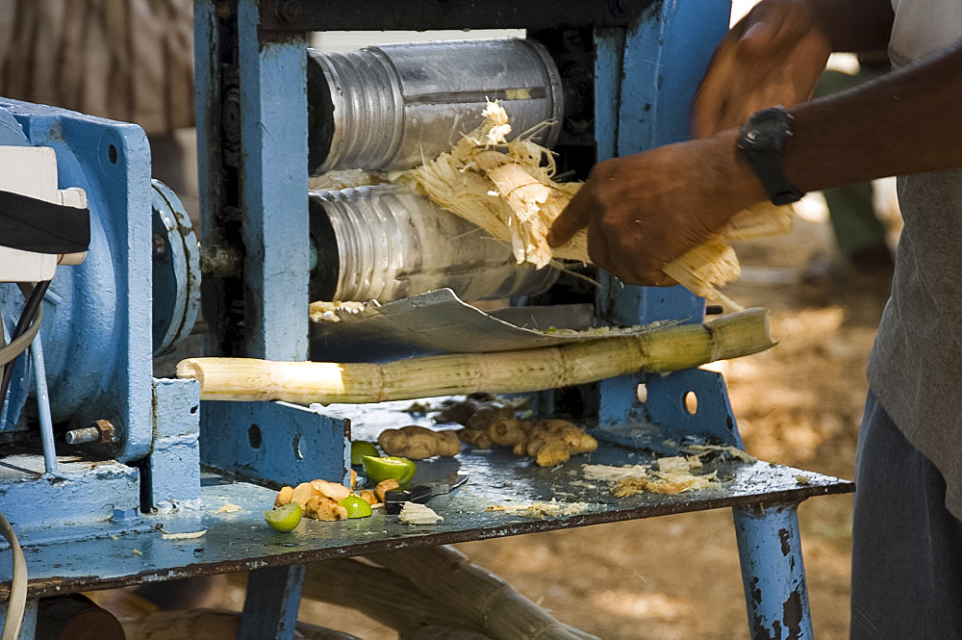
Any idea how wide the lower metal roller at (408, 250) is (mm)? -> 80 millimetres
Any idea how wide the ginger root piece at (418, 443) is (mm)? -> 25 millimetres
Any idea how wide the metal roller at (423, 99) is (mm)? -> 87 millimetres
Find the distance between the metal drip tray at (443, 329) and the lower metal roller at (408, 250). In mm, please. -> Around 89 millimetres.
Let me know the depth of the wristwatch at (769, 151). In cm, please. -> Close to 114.4 centimetres.
